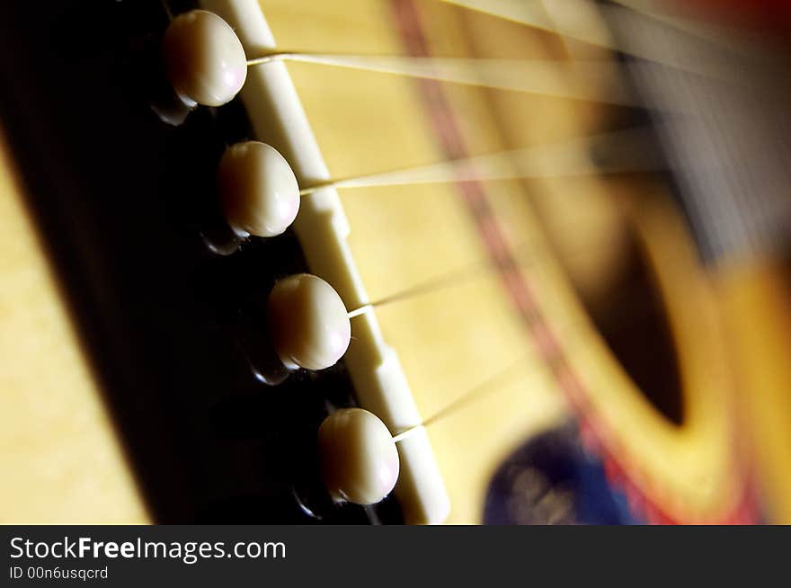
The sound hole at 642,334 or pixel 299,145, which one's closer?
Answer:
Pixel 299,145.
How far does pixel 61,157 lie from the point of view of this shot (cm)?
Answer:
16.9 cm.
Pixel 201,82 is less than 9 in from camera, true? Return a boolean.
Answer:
True
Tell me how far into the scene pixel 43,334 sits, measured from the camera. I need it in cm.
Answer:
16.2 cm.
